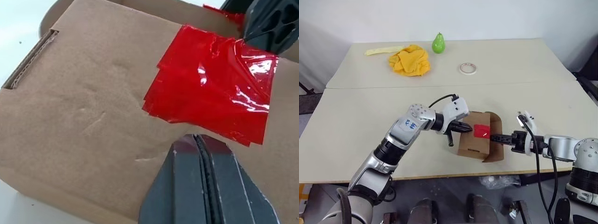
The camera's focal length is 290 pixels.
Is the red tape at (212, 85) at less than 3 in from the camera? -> No.
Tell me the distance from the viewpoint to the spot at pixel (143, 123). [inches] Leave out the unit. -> 4.3
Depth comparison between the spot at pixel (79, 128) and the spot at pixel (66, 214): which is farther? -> spot at pixel (66, 214)
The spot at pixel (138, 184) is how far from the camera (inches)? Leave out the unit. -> 3.8
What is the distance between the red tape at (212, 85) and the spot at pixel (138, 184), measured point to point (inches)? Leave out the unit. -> 2.0
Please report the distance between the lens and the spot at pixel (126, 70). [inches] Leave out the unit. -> 4.9
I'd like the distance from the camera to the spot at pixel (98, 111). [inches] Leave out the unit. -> 4.4
